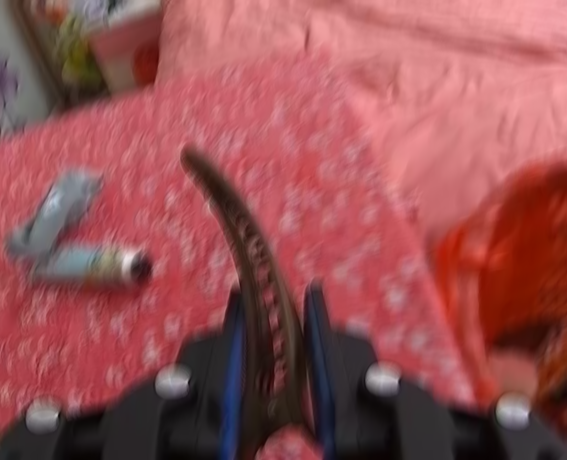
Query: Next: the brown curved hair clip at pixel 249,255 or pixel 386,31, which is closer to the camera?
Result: It looks like the brown curved hair clip at pixel 249,255 is nearer.
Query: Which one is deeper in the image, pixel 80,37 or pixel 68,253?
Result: That's pixel 80,37.
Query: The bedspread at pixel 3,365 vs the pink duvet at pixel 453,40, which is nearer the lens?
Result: The nearer one is the bedspread.
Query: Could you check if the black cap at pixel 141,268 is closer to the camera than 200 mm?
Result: No.
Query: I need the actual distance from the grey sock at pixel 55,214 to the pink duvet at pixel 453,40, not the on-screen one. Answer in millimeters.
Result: They're about 994 mm apart.
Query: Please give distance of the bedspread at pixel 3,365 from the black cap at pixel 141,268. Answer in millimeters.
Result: It comes to 130 mm.
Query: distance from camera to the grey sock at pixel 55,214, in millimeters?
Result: It's about 295 mm away.
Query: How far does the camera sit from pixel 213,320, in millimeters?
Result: Maybe 245 mm.
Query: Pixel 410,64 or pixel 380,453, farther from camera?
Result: Pixel 410,64.
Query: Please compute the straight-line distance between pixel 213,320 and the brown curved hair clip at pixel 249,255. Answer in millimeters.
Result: I'd say 138 mm.
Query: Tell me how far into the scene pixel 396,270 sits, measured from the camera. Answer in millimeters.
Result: Depth: 244 mm.
